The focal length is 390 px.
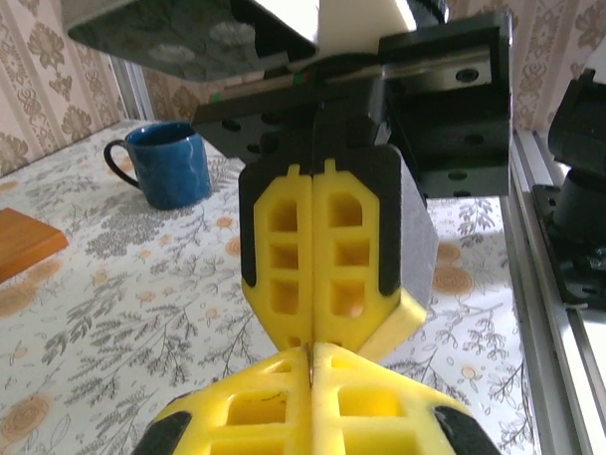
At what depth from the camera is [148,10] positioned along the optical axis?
76 millimetres

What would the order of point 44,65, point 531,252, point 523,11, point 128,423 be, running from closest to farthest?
1. point 128,423
2. point 531,252
3. point 523,11
4. point 44,65

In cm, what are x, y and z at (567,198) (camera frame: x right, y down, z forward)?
(24.5, -2.7, 35.3)

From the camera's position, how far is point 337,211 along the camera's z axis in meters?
0.109

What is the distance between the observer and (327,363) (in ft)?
0.266

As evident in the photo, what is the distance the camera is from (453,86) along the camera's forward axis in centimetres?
11.0

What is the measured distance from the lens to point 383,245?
10.0 cm

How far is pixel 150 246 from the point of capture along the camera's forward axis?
41.5cm

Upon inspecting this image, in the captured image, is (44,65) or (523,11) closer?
(523,11)

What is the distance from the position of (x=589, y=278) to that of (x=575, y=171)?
9.7 cm

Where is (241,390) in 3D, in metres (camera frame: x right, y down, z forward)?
(-0.011, 0.030, 0.072)

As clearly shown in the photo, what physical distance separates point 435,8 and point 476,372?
0.229 meters

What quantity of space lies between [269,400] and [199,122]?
0.097 m

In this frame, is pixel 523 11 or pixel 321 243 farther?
pixel 523 11

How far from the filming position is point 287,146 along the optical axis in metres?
0.122

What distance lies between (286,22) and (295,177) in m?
0.043

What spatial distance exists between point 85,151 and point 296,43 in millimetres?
685

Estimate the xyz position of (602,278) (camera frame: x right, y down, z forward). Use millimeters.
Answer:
(250, 42, 320)

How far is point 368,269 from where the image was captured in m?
0.102

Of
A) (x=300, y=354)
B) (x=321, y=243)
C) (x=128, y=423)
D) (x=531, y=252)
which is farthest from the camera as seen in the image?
(x=531, y=252)

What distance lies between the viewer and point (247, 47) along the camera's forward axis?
9.6 cm

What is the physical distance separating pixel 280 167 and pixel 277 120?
0.018 m
